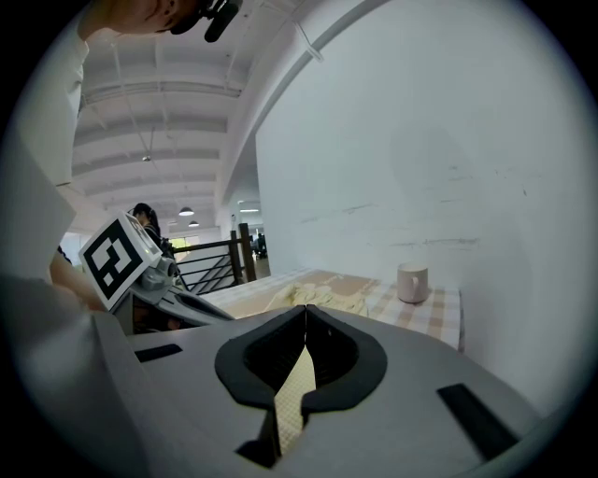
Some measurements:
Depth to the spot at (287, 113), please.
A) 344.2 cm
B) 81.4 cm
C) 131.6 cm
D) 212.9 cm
B
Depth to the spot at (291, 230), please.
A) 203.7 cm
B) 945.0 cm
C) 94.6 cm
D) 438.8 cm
C
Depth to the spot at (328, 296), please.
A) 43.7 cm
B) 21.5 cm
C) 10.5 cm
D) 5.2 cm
A
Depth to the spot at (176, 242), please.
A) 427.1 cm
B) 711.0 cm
A
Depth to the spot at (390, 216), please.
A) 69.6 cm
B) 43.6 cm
B
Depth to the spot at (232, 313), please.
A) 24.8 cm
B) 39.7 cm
B
